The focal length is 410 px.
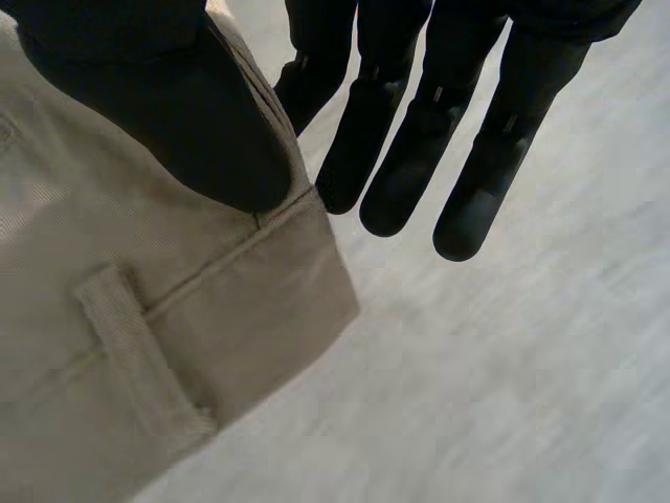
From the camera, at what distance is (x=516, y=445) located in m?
0.529

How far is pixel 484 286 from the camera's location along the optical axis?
0.589 meters

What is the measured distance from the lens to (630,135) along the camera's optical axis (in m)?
0.684

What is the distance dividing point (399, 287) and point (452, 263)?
3.46 inches

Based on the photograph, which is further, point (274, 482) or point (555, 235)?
point (555, 235)

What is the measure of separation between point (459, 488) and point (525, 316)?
243mm

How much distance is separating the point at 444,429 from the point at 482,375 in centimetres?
8.7

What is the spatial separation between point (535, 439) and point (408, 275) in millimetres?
268

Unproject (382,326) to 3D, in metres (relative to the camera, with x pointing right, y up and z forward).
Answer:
(0.070, -0.106, 0.562)

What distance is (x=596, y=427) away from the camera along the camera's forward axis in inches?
21.32

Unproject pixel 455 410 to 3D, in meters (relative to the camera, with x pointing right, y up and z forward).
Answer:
(0.163, -0.212, 0.537)

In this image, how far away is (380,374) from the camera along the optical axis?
54.4cm

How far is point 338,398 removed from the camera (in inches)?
20.92

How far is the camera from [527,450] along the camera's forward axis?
1.732 feet

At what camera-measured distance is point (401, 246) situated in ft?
1.961

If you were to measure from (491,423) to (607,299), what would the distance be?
0.256m

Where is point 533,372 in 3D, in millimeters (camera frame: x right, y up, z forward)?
(275, -169, 558)

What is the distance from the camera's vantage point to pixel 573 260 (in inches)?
24.04

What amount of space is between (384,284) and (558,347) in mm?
257
